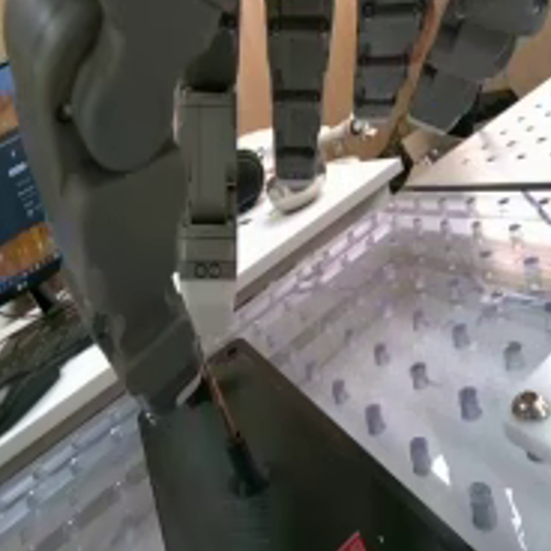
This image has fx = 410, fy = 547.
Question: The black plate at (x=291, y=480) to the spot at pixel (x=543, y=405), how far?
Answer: 0.080 meters

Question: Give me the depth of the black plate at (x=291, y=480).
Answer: 0.143 meters

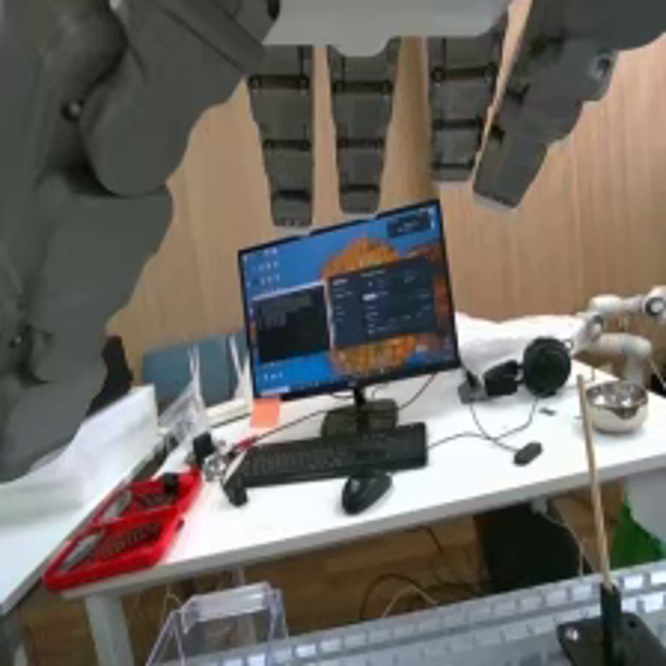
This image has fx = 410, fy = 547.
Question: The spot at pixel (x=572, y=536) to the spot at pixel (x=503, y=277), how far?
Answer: 1.742 meters

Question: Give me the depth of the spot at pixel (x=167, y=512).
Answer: 0.811 meters

